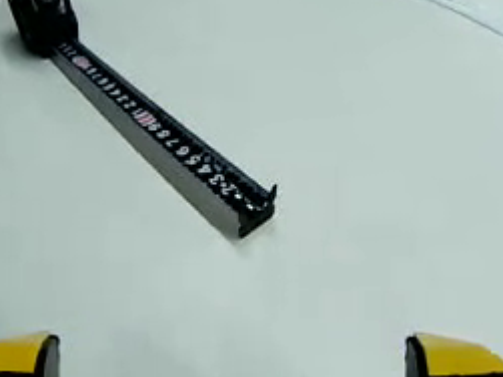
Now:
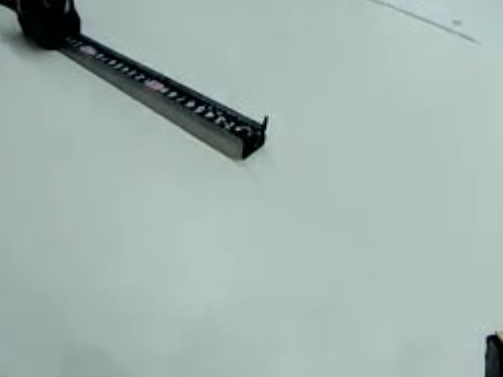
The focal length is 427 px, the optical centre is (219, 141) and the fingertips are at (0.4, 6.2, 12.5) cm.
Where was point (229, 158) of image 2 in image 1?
[224, 235]
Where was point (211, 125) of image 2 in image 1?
[205, 185]
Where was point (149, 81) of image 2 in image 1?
[140, 111]
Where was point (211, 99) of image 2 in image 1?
[209, 147]
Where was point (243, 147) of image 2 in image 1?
[241, 222]
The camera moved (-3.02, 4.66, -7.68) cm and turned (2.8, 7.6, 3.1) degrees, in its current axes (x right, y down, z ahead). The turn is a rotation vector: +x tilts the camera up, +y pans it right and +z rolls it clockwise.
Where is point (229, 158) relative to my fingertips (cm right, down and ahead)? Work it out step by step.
In image 1: (224, 235)
Lens distortion: small
Without the rotation = (224, 235) rotated by (-2.8, -7.6, -3.1) degrees = (173, 259)
Disparity in y = 259 − 158 = 101 px
Pixels from centre = 259 − 141 = 118 px
Depth = (focal length × move down − pixels from centre × move ahead) / disparity = (427 × 4.66 − 118 × (-7.68)) / 101 = (1989.82 − (-906.24)) / 101 = 2896.06 / 101 = 28.7 cm
Right of the camera = (x − centre x) × depth / focal length = (229 − 219) × 28.7 / 427 = 0.7 cm
Down from the camera = (y − centre y) × depth / focal length = (158 − 141) × 28.7 / 427 = 1.1 cm
From the fingertips = (right, down, depth) − fingertips = (0.7, 1.1, 28.7) − (0.4, 6.2, 12.5) = (0.3, -5.1, 16.2) cm
If I closed now, would that point be between the fingertips? no
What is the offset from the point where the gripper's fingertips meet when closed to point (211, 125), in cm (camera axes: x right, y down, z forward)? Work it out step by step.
In image 1: (205, 185)
Lens distortion: small
Without the rotation = (205, 185) rotated by (-2.8, -7.6, -3.1) degrees = (150, 209)
Disparity in y = 209 − 125 = 84 px
Pixels from centre = 209 − 141 = 68 px
Depth = (focal length × move down − pixels from centre × move ahead) / disparity = (427 × 4.66 − 68 × (-7.68)) / 84 = (1989.82 − (-522.24)) / 84 = 2512.06 / 84 = 29.9 cm
Right of the camera = (x − centre x) × depth / focal length = (211 − 219) × 29.9 / 427 = -0.6 cm
Down from the camera = (y − centre y) × depth / focal length = (125 − 141) × 29.9 / 427 = -1.1 cm
From the fingertips = (right, down, depth) − fingertips = (-0.6, -1.1, 29.9) − (0.4, 6.2, 12.5) = (-1.0, -7.3, 17.4) cm
If I closed now, would that point be between the fingertips? no
